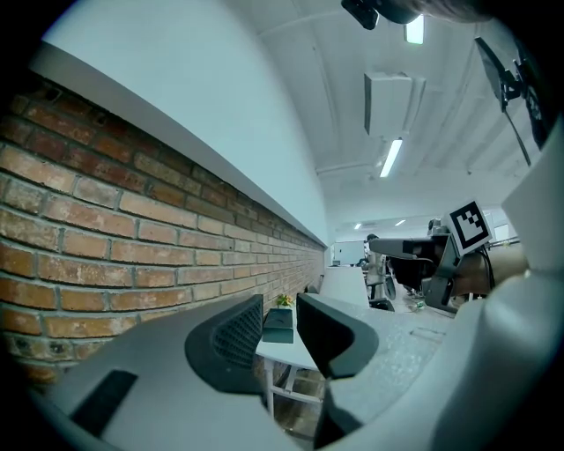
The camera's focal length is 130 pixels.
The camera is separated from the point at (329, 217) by 394 centimetres.
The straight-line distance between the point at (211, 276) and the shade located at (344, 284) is 48 centimetres.
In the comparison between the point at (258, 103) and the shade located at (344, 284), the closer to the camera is the shade located at (344, 284).
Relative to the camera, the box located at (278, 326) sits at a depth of 54 centimetres.
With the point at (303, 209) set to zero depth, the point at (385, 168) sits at 129 centimetres.
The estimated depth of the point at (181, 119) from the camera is 21 centimetres.
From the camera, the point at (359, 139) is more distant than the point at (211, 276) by 163 centimetres.
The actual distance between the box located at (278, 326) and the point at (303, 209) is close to 92 centimetres.
